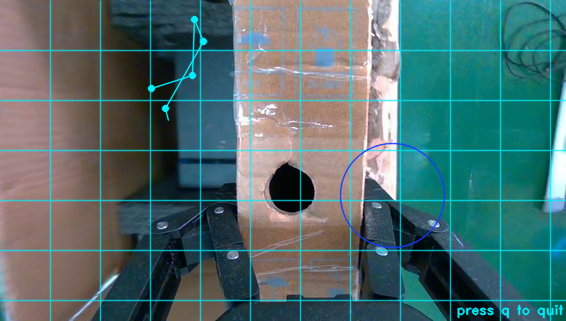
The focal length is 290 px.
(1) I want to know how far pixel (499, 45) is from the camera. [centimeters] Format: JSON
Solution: {"value_cm": 37.5}
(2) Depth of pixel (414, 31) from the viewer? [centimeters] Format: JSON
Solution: {"value_cm": 37.0}
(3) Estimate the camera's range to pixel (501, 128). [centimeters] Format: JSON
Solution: {"value_cm": 39.8}
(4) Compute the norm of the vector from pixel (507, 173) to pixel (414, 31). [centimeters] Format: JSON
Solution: {"value_cm": 24.3}
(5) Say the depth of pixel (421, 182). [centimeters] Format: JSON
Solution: {"value_cm": 41.3}
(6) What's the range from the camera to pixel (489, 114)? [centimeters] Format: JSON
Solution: {"value_cm": 39.4}
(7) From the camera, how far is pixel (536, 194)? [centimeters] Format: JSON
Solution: {"value_cm": 42.1}
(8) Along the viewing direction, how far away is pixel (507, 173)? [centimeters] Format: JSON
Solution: {"value_cm": 41.3}
